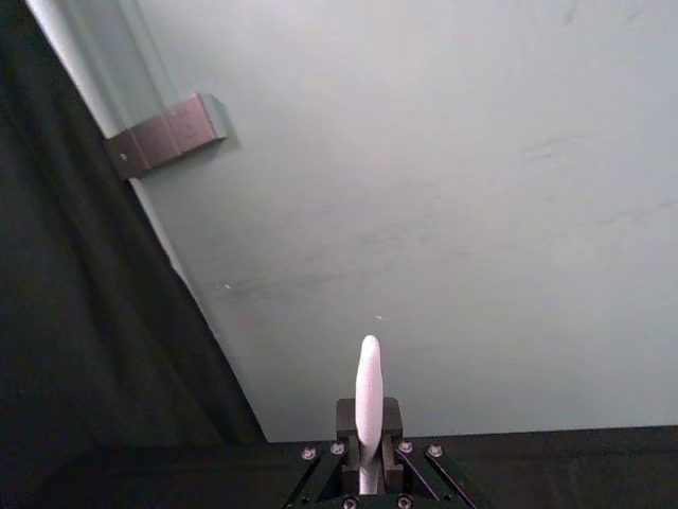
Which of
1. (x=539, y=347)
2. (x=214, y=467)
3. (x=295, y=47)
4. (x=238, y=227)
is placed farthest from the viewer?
(x=238, y=227)

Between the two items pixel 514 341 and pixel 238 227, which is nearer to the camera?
pixel 514 341

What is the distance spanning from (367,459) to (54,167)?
2.976ft

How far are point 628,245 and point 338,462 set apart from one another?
730 mm

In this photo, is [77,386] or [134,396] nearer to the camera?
[77,386]

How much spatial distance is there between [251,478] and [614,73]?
30.81 inches

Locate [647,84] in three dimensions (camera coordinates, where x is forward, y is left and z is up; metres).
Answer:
(0.591, -0.442, 0.244)

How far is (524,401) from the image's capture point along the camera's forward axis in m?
0.835

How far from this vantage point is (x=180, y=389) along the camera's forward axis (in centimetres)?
97.5

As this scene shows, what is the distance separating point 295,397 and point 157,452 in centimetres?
34.8

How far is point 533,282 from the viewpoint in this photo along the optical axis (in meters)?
0.743

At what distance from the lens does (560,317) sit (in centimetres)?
75.1

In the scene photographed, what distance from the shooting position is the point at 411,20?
64.7 cm

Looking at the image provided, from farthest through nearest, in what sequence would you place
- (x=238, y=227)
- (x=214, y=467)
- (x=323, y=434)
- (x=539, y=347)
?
(x=323, y=434)
(x=238, y=227)
(x=539, y=347)
(x=214, y=467)

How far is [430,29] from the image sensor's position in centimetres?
64.4

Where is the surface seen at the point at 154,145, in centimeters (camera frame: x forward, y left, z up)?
(82.9, 36.8, 21.8)

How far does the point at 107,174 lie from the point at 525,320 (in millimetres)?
884

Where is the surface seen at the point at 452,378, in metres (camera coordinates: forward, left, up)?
(0.863, -0.238, -0.255)

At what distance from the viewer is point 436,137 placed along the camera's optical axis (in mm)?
701

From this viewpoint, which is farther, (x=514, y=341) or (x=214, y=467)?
(x=514, y=341)

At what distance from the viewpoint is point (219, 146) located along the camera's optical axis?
0.829 metres

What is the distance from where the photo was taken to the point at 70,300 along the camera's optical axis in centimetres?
82.4

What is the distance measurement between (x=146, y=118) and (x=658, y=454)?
3.163 feet
